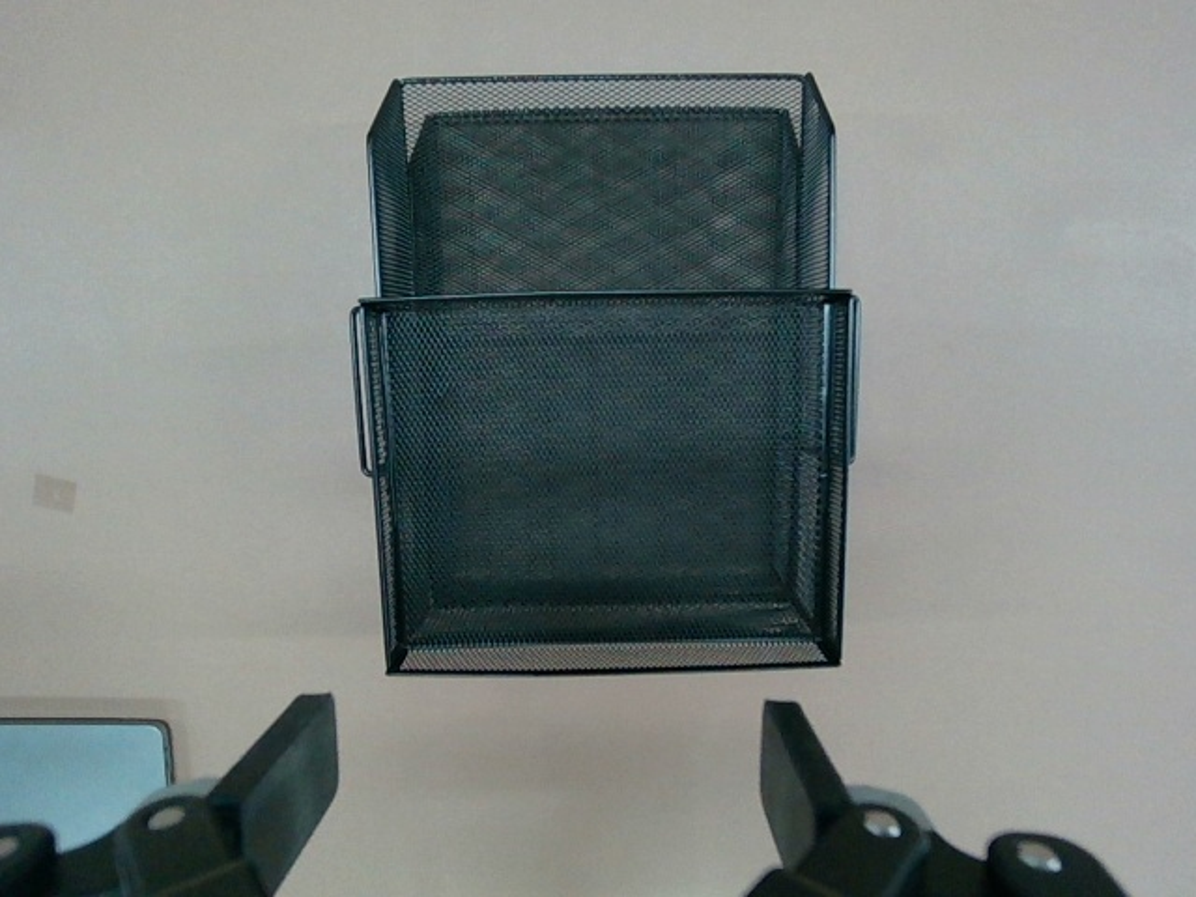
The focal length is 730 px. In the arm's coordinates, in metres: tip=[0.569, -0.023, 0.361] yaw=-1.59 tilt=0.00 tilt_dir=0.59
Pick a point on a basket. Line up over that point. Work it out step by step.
Basket: pixel (604, 341)
Going straight down, the gripper lands at: (584, 477)
Error right in the image ~ 0.016 m
Error up in the image ~ 0.097 m
Image right, in the arm's axes = (cos(yaw), sin(yaw)) = (cos(-1.59), sin(-1.59)) = (-0.019, -1.000)
Image up, in the arm's axes = (-sin(yaw), cos(yaw)) = (1.000, -0.019)
Move = error right * image right + error up * image up = 0.016 * (-0.019, -1.000) + 0.097 * (1.000, -0.019) = (0.097, -0.018) m
New position = tip + move = (0.569, -0.023) + (0.097, -0.018) = (0.666, -0.041) m
Distance to move = sqrt(0.097**2 + (-0.018)**2) = 0.099 m
Lined up to begin with (within 0.02 m)? 0.099 >= 0.02, so no
